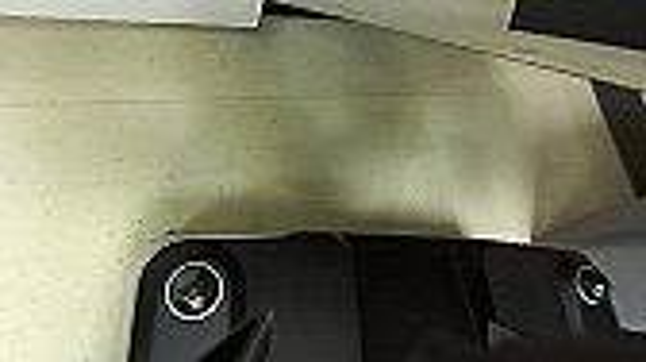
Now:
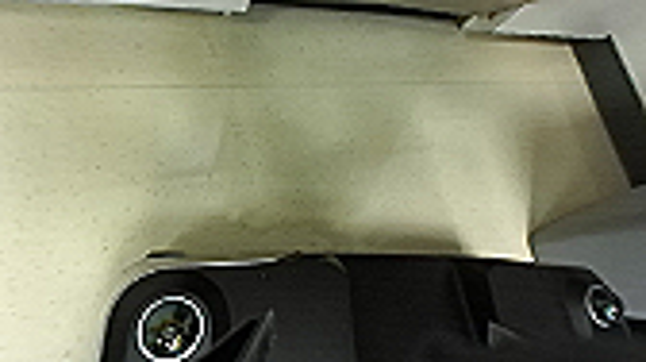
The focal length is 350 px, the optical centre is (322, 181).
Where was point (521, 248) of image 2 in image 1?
[519, 235]
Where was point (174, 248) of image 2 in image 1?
[192, 228]
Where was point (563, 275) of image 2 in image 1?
[554, 256]
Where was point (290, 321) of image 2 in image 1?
[299, 289]
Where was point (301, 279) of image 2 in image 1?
[310, 252]
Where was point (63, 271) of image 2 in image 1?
[86, 247]
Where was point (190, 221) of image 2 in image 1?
[203, 203]
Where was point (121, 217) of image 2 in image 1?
[138, 198]
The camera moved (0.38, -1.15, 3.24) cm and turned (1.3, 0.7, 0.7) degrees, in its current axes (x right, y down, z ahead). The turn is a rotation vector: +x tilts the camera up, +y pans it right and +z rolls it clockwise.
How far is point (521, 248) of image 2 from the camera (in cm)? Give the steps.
Match in image 1: (519, 235)
Lens distortion: small
Without the rotation = (519, 235) rotated by (-1.3, -0.7, -0.7) degrees = (515, 240)
Parallax in y = 240 - 248 = -8 px, too small to triangulate
Depth: about 87.1 cm
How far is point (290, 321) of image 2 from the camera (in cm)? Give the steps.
Match in image 1: (299, 289)
Lens distortion: small
Without the rotation = (299, 289) rotated by (-1.3, -0.7, -0.7) degrees = (296, 298)
Parallax in y = 298 - 321 = -23 px
Pixels from centre = 298 - 181 = 117 px
Depth = (focal length * move down - pixels from centre * move ahead) / parallax = (350 * (-1.15) - 117 * 3.24) / (-23) = (-402.5 - 379.08) / (-23) = -781.58 / (-23) = 34.0 cm
